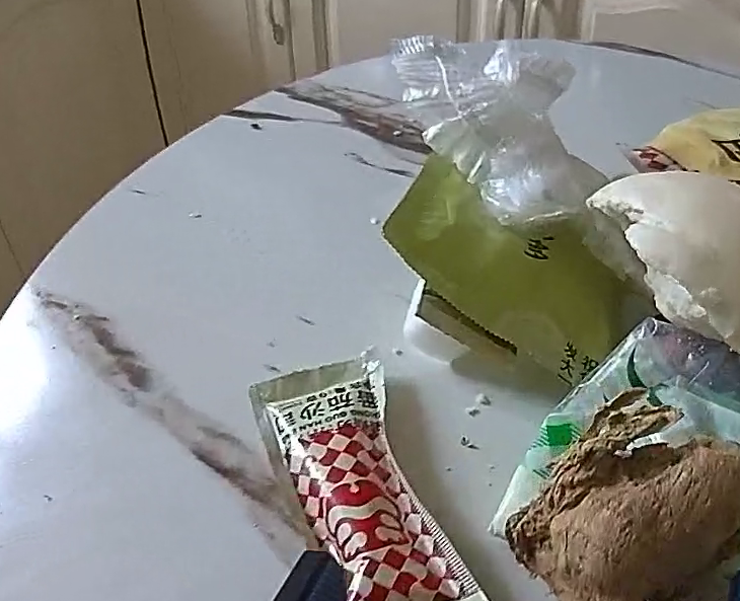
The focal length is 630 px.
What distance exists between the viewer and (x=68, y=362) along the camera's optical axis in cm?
20.5

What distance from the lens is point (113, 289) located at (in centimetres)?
23.2

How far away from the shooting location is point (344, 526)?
5.47 inches

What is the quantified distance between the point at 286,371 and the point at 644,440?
0.365 ft

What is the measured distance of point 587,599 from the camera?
95 mm

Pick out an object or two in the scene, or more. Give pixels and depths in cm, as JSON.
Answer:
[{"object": "round worktop", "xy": [148, 302], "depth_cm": 22.2}]

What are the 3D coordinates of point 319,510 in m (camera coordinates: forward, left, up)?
(0.148, 0.013, -0.049)

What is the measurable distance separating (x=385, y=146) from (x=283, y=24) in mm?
819

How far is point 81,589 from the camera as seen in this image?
141mm

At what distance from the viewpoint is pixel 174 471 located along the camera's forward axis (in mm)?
166

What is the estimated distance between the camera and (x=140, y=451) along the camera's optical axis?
0.173 m

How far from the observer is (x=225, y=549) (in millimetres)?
146

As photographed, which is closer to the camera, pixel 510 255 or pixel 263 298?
pixel 510 255

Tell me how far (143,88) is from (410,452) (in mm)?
1278

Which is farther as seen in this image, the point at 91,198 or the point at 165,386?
the point at 91,198

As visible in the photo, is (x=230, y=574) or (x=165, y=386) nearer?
(x=230, y=574)

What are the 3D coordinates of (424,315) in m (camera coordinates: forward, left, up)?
(0.170, -0.014, -0.004)

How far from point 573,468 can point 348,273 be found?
128 mm
